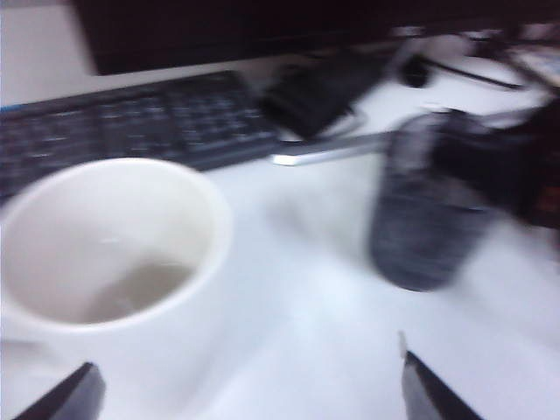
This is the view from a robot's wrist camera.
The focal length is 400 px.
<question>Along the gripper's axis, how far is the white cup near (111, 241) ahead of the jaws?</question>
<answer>Estimated 10.1 cm.</answer>
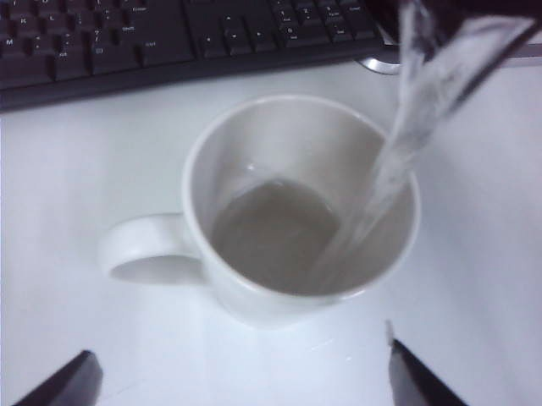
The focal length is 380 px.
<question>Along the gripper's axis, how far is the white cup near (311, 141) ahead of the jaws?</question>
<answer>Estimated 9.6 cm.</answer>
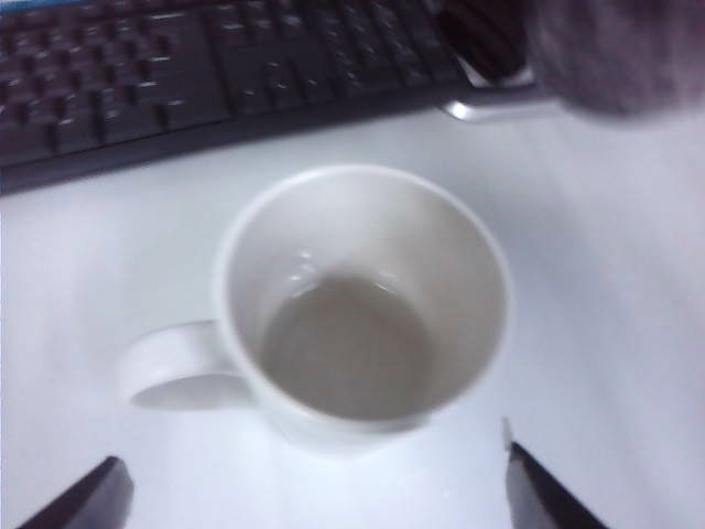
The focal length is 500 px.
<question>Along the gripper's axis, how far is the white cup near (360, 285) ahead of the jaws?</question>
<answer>Estimated 11.9 cm.</answer>
